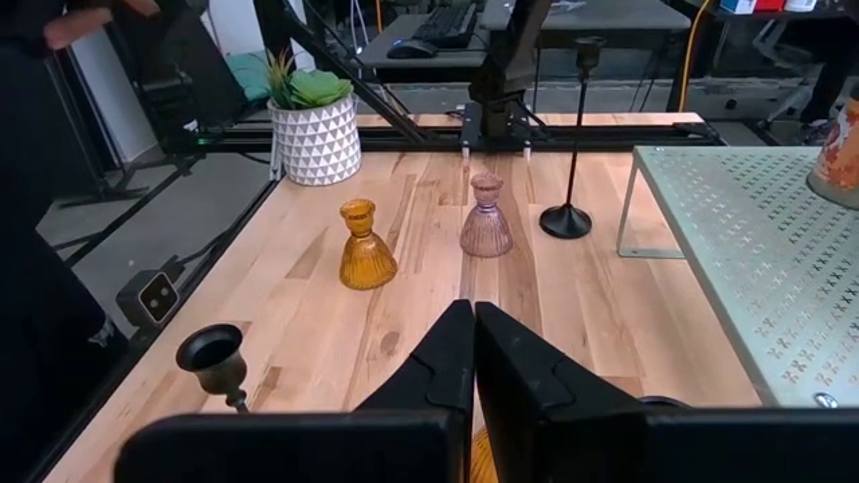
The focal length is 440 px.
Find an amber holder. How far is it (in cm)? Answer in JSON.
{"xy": [365, 247], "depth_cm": 50.9}
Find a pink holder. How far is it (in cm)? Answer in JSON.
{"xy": [486, 219], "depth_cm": 54.9}
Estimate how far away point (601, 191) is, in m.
0.675
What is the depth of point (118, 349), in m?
0.466
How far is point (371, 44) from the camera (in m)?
1.263
